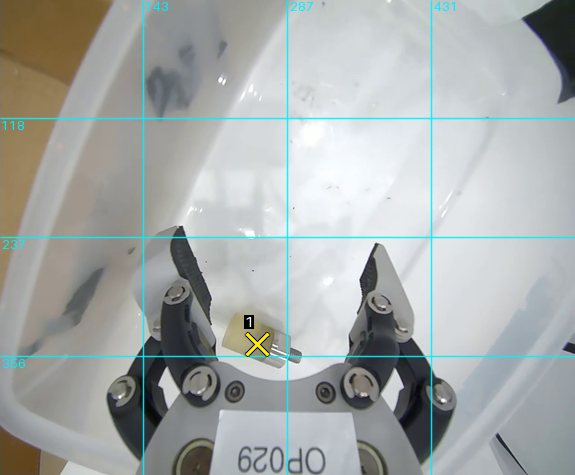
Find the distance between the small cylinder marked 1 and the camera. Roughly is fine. 157 mm
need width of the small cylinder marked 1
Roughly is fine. 26 mm
